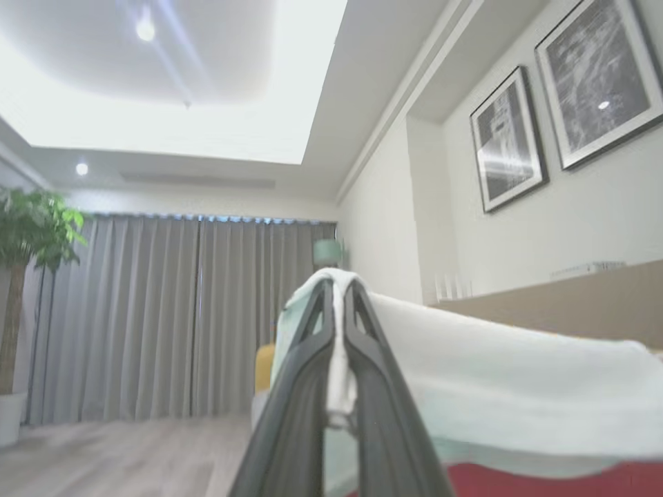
- distance camera to the spot at <0, 331>: 2.57 m.
- far object the spot at <16, 230> vs the spot at <632, 121>: The spot at <16, 230>.
- the spot at <89, 270> camera distance: 3.33 m.
